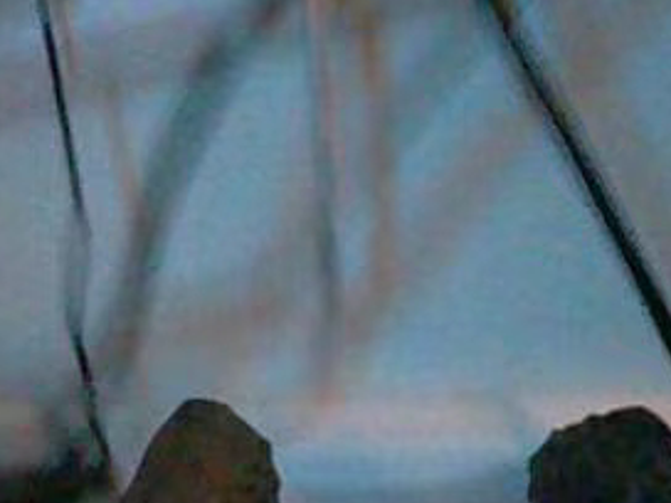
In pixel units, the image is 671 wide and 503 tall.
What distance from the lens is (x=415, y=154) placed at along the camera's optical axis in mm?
363

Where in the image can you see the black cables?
(635, 269)

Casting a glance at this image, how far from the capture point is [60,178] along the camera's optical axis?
448 millimetres

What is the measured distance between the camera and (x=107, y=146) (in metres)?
0.430

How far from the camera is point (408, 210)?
1.213 feet

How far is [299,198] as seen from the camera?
39.2cm

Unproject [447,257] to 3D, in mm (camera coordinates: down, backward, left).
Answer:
(3, -366, -42)

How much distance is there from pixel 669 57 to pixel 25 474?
337mm

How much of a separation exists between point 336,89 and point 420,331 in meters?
0.097

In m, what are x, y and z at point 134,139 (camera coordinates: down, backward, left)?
(-0.047, -0.424, 0.085)

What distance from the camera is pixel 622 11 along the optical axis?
12.43 inches

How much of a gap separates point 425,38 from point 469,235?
0.071m

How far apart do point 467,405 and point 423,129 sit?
0.106 meters

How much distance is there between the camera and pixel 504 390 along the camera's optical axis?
0.366 metres

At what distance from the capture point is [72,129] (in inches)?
17.23
